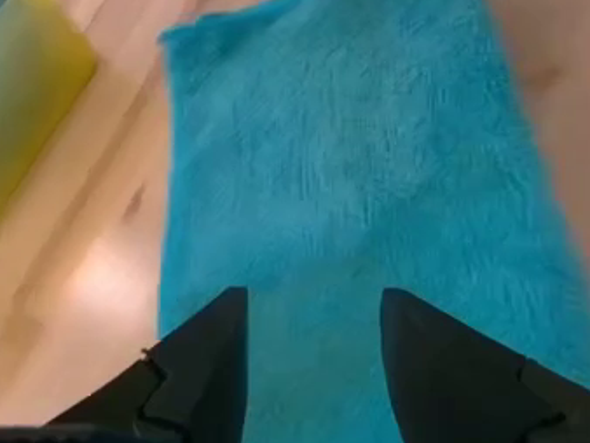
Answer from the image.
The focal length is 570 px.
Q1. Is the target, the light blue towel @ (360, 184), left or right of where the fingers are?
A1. right

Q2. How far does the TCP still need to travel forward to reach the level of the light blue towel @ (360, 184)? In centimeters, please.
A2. 10.2

